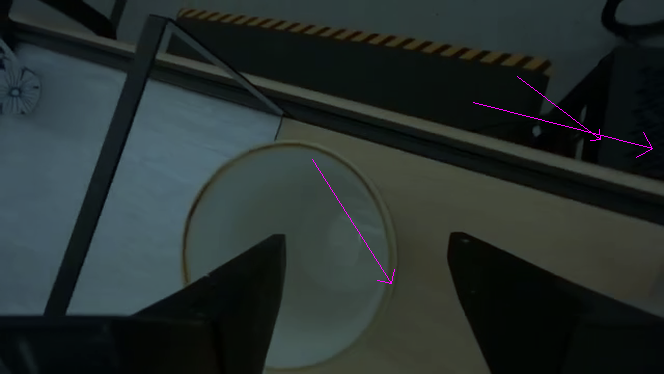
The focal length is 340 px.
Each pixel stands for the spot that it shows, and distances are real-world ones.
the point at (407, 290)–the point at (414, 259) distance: 2.1 cm
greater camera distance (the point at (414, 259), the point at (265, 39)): the point at (265, 39)
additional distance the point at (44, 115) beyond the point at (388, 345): 18.8 cm
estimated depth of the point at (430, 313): 22.4 cm
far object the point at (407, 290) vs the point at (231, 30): the point at (231, 30)
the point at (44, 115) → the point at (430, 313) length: 50.4 cm
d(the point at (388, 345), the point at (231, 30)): 141.3 cm
